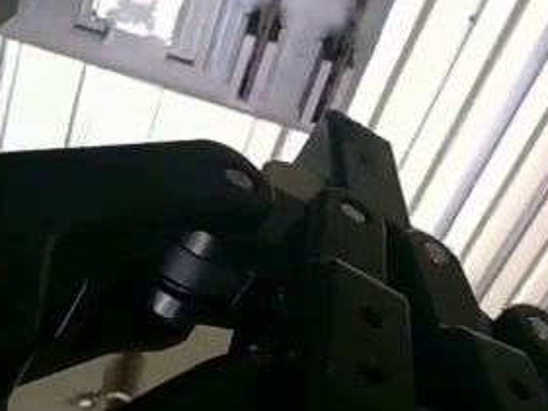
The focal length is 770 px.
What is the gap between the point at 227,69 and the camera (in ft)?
1.178

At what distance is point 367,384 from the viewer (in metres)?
0.079

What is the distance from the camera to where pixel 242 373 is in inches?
3.38

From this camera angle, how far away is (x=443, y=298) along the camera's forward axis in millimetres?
110

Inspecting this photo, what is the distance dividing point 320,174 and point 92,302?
52mm

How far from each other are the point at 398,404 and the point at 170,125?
1.061 feet

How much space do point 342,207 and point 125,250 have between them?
3.4 centimetres

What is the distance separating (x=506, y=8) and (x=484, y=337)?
285 millimetres

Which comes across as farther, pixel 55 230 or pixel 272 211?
pixel 272 211

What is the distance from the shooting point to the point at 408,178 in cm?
40.0

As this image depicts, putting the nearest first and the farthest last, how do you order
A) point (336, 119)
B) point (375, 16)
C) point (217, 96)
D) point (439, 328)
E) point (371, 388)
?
point (371, 388), point (439, 328), point (336, 119), point (375, 16), point (217, 96)

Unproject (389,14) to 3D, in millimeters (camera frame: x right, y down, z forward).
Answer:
(53, -88, 351)

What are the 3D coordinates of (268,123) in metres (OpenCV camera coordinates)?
(-0.003, -0.041, 0.385)

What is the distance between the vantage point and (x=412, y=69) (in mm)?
366

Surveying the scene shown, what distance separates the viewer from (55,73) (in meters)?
0.377

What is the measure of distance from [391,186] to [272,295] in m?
0.038

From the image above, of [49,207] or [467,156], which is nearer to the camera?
[49,207]

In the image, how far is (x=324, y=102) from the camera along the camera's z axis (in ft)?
1.177

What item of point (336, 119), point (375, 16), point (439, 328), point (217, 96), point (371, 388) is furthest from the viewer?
point (217, 96)

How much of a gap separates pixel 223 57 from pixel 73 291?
0.270 metres

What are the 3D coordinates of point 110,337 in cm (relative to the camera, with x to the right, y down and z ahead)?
(-2.2, 1.7, 10.4)

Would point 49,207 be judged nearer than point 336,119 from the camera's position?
Yes

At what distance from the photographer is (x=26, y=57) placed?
374mm
